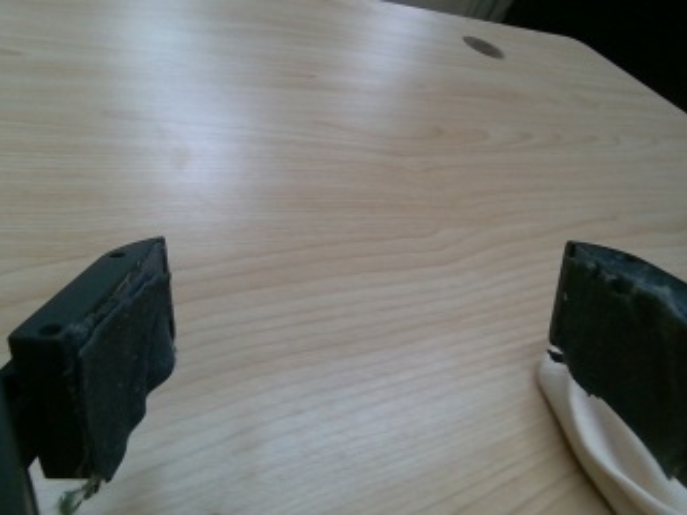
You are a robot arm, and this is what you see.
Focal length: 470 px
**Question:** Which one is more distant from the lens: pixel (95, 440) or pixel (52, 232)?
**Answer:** pixel (52, 232)

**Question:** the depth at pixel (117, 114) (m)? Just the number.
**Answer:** 0.221

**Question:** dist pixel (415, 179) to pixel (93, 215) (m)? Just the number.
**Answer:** 0.171

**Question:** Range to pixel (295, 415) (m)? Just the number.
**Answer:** 0.148

